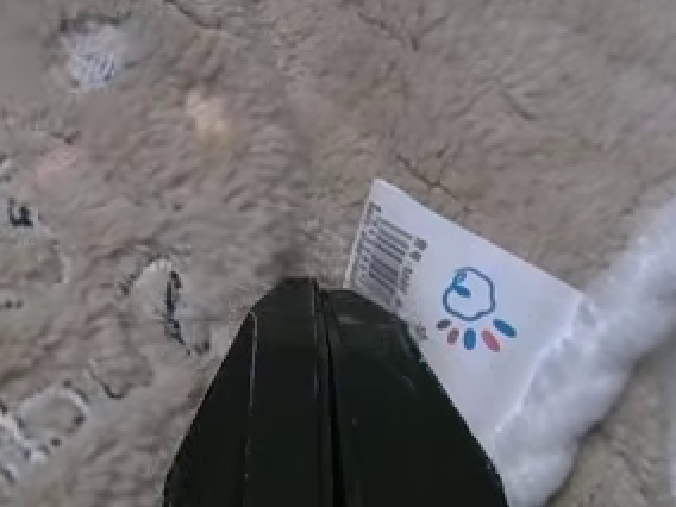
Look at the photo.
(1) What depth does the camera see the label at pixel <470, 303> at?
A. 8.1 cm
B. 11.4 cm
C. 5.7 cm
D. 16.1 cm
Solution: B
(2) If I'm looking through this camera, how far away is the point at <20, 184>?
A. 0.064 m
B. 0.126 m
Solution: B
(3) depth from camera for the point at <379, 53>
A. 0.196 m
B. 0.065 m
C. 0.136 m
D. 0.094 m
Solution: C
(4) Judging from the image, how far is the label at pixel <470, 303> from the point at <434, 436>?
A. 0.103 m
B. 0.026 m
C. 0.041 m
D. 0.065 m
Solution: B
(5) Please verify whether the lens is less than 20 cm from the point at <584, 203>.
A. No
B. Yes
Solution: B
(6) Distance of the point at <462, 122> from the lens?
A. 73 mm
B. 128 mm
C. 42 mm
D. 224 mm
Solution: B
